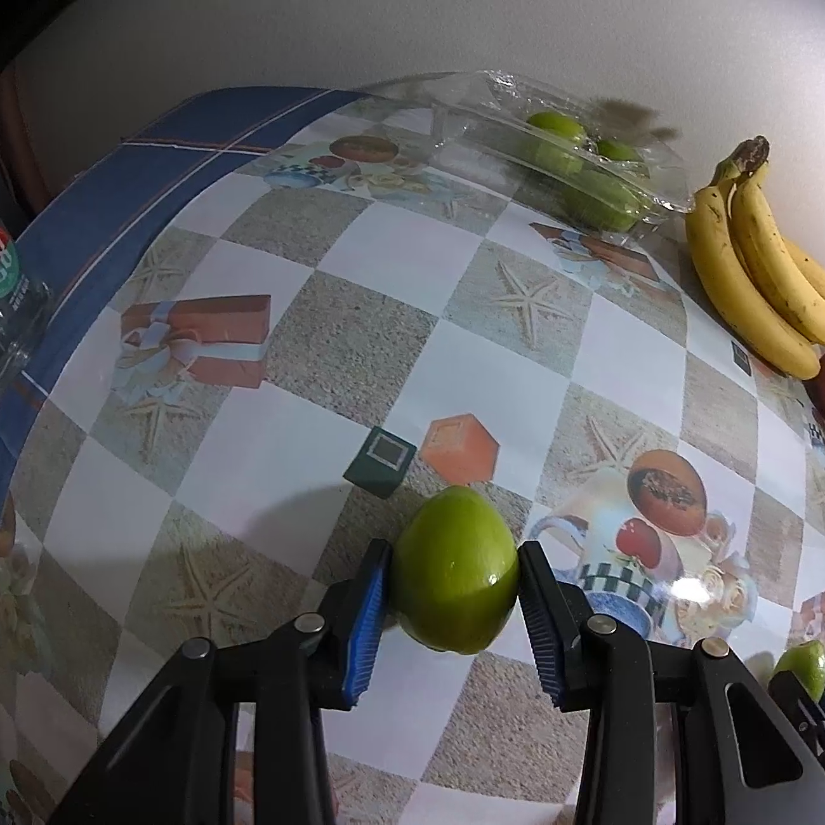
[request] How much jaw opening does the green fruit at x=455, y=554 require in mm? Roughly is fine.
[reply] 38 millimetres
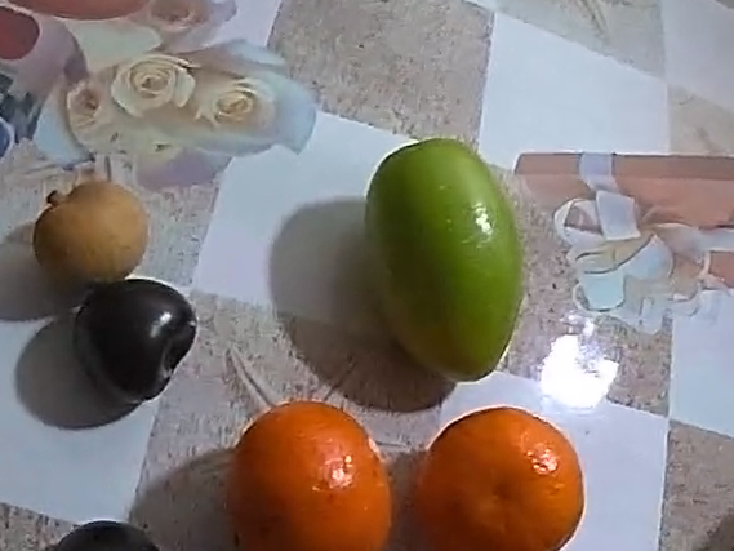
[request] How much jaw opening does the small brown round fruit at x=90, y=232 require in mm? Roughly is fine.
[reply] 26 millimetres
